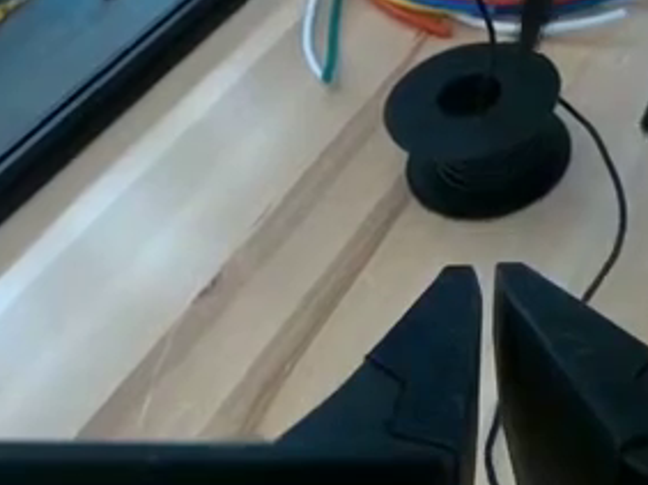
(1) How far does the spool lie from the point of view of this shot (cm)?
Solution: 27.1 cm
(2) Can you estimate how wide the spool actually is (cm)?
Solution: 5.6 cm
